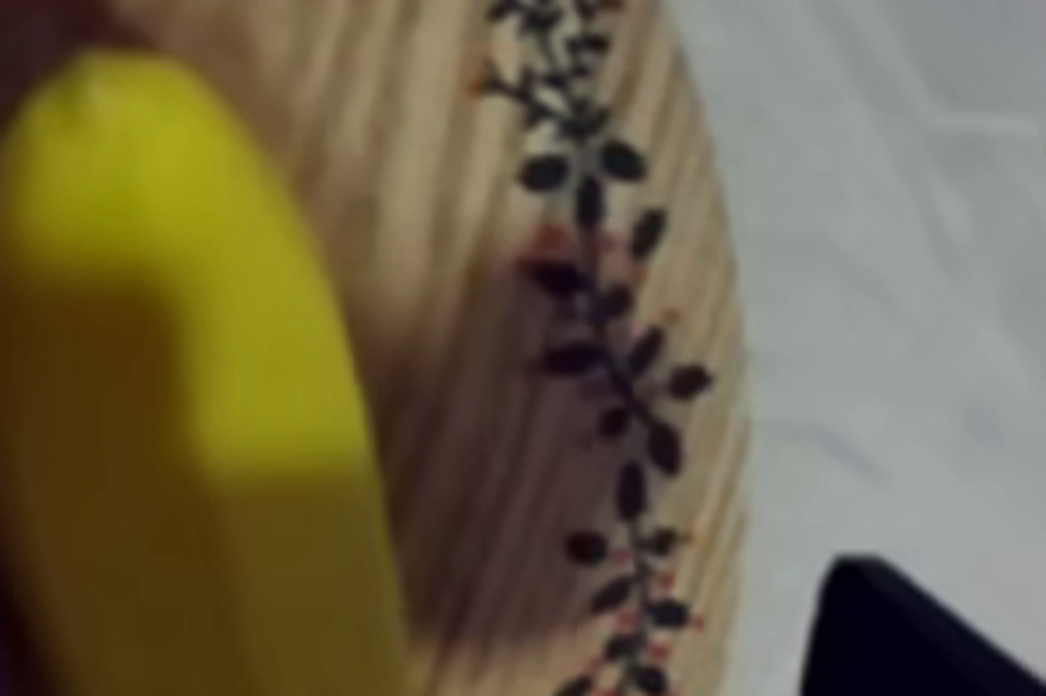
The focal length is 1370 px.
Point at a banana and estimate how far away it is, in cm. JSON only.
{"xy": [190, 536], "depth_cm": 10.6}
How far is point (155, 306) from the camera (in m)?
0.095
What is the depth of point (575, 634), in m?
0.181
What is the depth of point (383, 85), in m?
0.145
